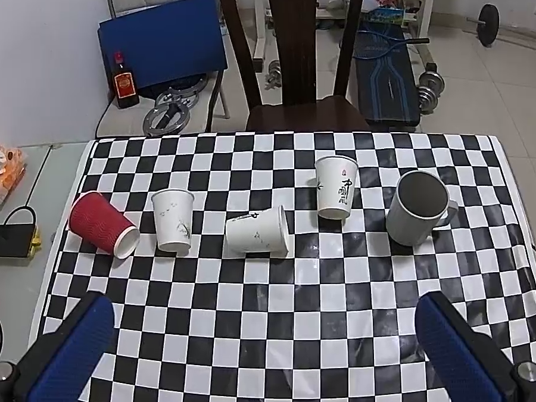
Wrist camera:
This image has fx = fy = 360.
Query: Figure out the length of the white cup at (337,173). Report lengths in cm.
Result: about 9.6 cm
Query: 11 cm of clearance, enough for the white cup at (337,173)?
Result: yes
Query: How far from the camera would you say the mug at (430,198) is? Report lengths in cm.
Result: about 49.8 cm
